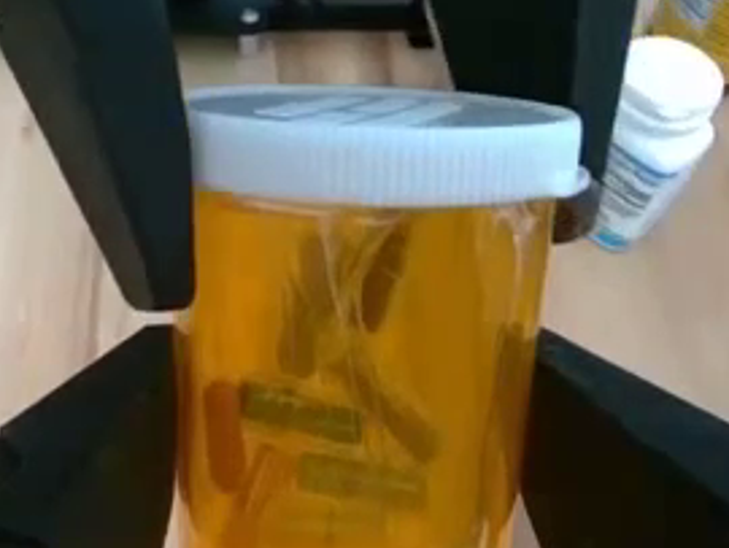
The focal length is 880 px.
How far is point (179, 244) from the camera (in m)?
0.085
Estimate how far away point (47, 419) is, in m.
0.078
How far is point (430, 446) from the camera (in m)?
0.085
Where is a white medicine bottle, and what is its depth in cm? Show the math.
Pixel: (673, 82)
Edges: (643, 234), (681, 40)
Span in pixels = √((681 - 643)² + (234 - 40)²) = 198 px
Physical span ≈ 8.2 cm
Depth = focal length × physical span / span in pixels = 880 × 8.2 / 198 = 36.4 cm
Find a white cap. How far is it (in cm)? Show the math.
Pixel: (295, 144)
Edges: (193, 147), (579, 147)
Span in pixels = 579 - 193 = 386 px
Physical span ≈ 3.7 cm
Depth = focal length × physical span / span in pixels = 880 × 3.7 / 386 = 8.4 cm
